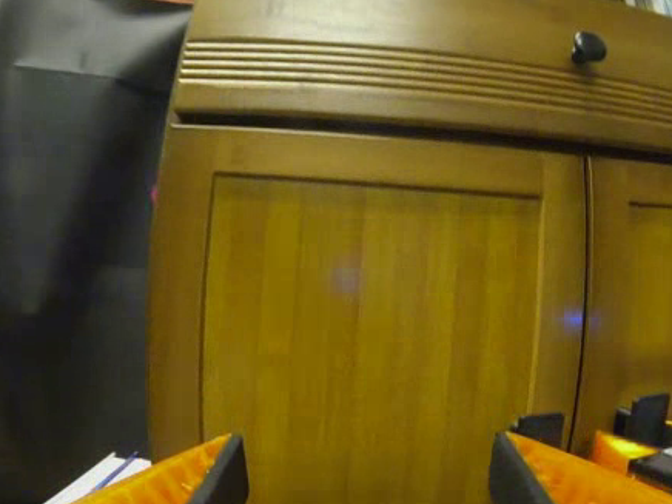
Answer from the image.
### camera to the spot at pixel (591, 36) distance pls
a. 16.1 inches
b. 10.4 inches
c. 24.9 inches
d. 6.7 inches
b

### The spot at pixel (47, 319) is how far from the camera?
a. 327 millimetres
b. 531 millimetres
b

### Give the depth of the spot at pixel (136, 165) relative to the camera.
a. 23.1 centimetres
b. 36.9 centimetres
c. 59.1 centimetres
c

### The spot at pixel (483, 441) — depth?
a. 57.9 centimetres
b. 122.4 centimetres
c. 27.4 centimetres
c

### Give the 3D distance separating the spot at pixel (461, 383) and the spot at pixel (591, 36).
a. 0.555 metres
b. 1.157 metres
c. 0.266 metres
c

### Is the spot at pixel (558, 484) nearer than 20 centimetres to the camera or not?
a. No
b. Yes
b

